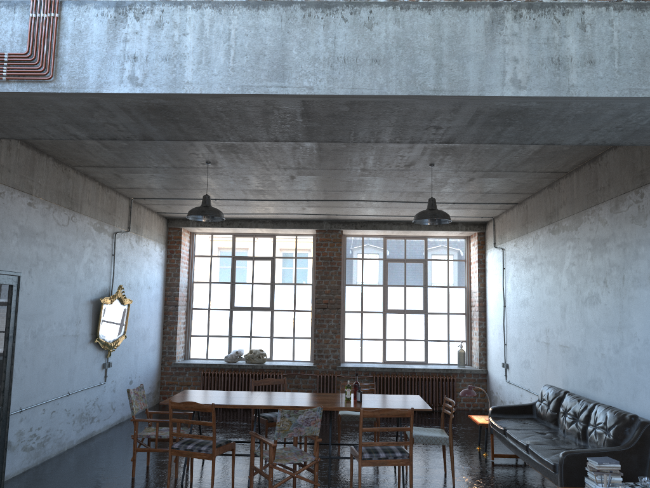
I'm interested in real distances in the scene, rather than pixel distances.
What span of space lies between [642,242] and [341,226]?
22.7ft

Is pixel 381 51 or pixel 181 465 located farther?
pixel 181 465

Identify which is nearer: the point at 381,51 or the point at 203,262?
the point at 381,51

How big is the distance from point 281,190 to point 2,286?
466 centimetres

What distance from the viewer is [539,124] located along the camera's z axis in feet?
14.2

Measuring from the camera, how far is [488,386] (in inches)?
454

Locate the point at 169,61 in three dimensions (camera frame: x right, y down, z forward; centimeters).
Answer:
(-107, -124, 385)

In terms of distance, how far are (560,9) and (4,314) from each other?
5386mm

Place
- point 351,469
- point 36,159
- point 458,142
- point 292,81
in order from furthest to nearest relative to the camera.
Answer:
point 36,159
point 351,469
point 458,142
point 292,81

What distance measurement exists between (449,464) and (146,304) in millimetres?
6443

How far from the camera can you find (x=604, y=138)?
4630mm

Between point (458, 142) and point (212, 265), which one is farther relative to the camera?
point (212, 265)

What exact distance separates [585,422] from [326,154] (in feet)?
13.9

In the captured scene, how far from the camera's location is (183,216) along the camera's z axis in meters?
11.9

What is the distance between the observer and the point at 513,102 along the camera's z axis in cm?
387

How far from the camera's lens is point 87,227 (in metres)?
8.33

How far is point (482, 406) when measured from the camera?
11606 millimetres

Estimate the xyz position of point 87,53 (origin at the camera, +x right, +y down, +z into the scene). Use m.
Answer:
(-1.63, -1.31, 3.87)

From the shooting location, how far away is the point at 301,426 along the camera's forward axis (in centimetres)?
569

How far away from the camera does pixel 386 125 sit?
14.4 ft

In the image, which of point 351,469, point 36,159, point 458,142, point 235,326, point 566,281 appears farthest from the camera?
point 235,326

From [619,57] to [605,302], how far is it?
11.7 ft

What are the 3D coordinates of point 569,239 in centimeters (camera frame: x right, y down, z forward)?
(328, -6, 757)
